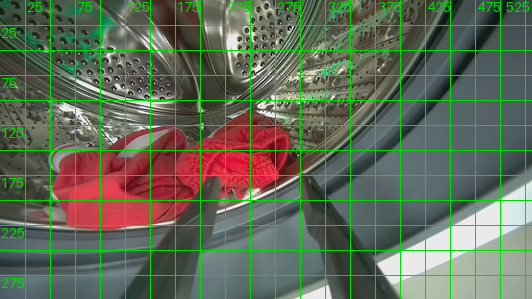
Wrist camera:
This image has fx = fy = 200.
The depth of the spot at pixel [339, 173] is 0.141 meters.
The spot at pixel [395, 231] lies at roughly 0.109 meters from the camera.
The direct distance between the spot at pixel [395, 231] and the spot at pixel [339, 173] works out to 0.046 meters.
